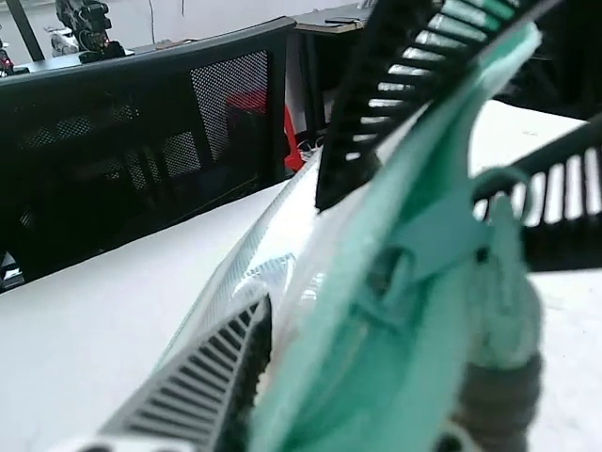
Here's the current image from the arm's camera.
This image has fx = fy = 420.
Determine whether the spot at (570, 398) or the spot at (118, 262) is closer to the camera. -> The spot at (570, 398) is closer.
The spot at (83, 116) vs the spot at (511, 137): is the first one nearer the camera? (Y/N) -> Y.
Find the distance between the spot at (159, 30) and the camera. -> It's about 1852 mm away.
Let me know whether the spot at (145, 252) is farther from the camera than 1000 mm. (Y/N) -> N.
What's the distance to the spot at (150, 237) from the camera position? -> Close to 545 mm.
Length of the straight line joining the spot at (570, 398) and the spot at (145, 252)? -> 443 mm or so.
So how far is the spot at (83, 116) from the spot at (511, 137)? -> Roughly 602 mm.
